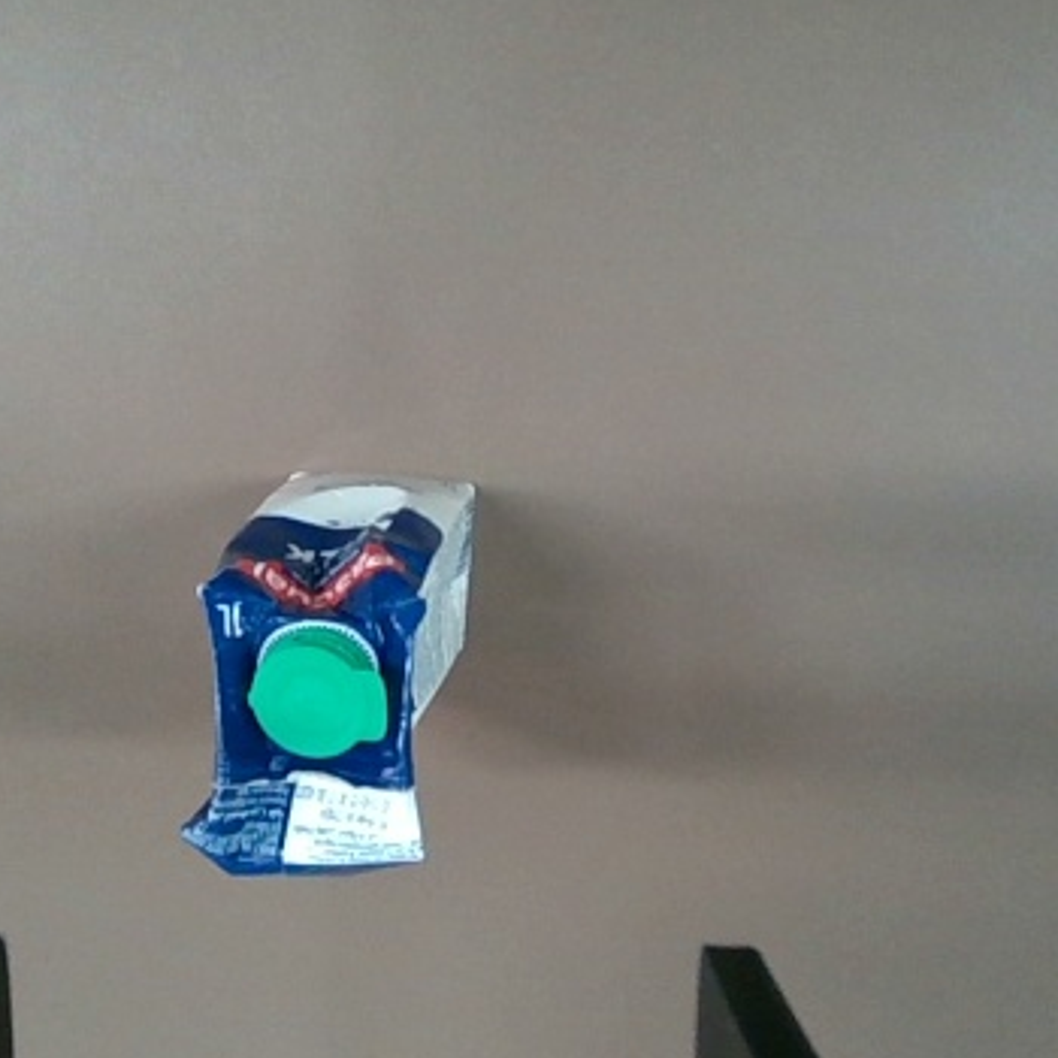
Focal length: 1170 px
For a two-finger grasp, how wide is the green cap (m)? No need to be exact. Answer in JSON.

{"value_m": 0.03}

How much distance separates the camera from the green cap (m)? No need to be exact. Answer in JSON.

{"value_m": 0.29}

